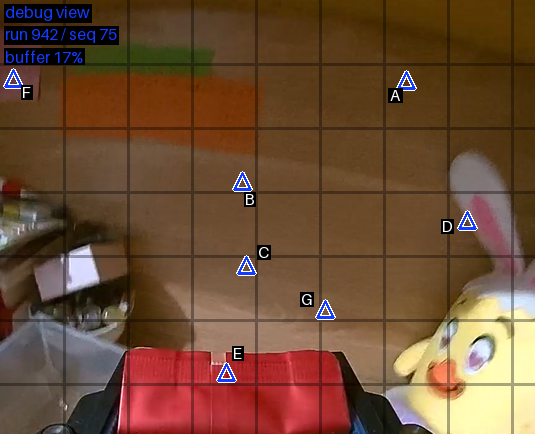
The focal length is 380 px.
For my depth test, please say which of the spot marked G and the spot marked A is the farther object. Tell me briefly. Farther: the spot marked G
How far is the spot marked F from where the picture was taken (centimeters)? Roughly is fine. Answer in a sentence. The camera is 34 centimetres from the spot marked F.
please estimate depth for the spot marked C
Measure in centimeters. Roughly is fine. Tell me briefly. 37 centimetres, roughly.
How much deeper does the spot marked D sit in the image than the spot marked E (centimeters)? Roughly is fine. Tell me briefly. Close to 22 centimetres.
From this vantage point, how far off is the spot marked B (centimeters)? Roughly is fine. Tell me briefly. Roughly 34 centimetres from the viewpoint.
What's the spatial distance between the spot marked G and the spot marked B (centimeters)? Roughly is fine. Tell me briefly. Around 15 centimetres, point to point.
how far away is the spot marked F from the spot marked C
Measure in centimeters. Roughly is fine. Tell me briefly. Just about 33 centimetres.
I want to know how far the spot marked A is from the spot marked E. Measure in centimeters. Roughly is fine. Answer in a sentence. It's about 29 centimetres.
